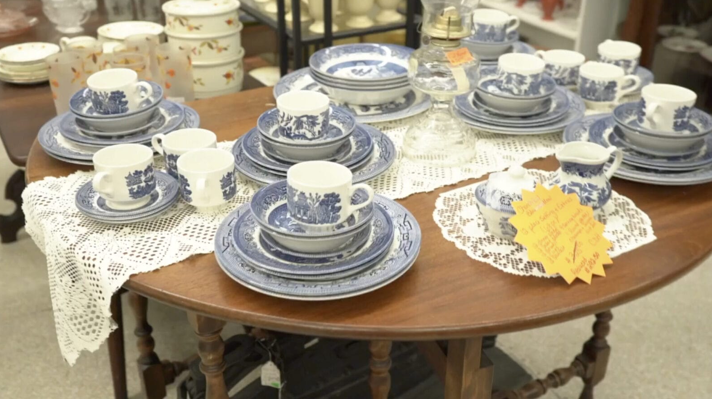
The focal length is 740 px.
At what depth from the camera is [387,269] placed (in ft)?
3.17

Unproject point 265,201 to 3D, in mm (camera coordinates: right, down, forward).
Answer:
(-128, 2, 1045)

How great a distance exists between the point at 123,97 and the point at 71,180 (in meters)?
0.18

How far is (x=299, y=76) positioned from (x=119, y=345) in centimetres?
74

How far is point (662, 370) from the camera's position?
1.89 m

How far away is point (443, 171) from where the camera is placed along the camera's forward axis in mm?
1257

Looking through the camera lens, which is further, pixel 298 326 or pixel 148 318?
pixel 148 318

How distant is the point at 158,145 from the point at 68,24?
137cm

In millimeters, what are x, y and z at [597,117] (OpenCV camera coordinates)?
(448, -153, 1373)

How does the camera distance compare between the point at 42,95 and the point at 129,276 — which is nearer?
the point at 129,276

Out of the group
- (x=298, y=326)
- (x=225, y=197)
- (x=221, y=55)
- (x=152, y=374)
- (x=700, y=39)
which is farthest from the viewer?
(x=700, y=39)

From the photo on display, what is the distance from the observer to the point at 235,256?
0.99 meters

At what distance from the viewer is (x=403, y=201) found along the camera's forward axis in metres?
1.17

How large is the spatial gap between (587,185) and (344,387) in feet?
2.43

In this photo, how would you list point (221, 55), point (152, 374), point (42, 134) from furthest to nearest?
1. point (221, 55)
2. point (152, 374)
3. point (42, 134)

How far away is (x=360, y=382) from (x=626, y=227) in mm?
722

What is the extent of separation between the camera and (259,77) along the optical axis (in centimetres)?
219

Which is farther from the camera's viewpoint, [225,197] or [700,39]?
[700,39]

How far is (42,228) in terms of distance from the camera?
43.5 inches

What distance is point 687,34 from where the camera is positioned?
2566 millimetres

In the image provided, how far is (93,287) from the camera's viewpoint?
1009 millimetres

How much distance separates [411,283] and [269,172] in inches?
13.5

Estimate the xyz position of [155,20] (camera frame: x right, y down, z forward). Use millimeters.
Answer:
(-689, -613, 2537)
